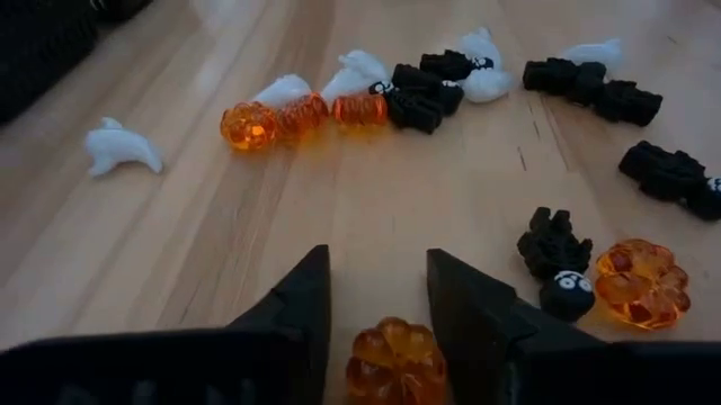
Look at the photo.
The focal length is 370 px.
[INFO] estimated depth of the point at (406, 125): 15 centimeters
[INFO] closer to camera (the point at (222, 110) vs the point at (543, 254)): The point at (543, 254)
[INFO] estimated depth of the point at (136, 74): 19 centimeters
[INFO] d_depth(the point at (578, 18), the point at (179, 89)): 4 centimeters
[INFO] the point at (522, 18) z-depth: 22 centimeters
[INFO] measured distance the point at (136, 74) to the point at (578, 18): 25 centimeters
